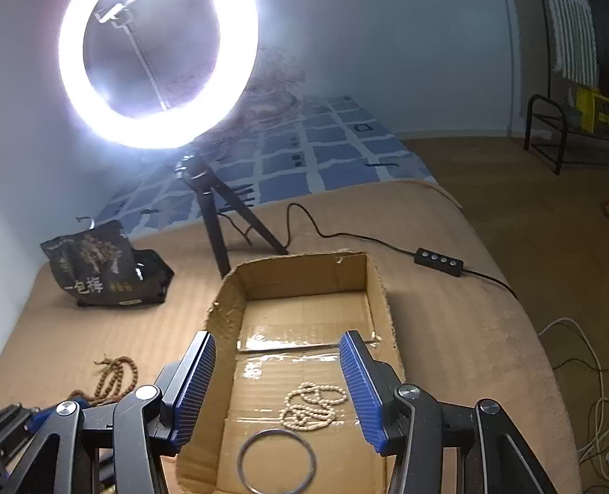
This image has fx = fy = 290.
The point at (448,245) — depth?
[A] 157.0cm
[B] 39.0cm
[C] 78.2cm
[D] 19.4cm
B
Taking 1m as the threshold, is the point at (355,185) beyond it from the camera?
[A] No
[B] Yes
A
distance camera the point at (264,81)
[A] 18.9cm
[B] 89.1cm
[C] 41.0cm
B
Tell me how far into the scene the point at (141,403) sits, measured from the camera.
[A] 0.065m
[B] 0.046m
A
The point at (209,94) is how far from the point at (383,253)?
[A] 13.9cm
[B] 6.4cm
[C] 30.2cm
C
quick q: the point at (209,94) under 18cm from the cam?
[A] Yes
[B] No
B
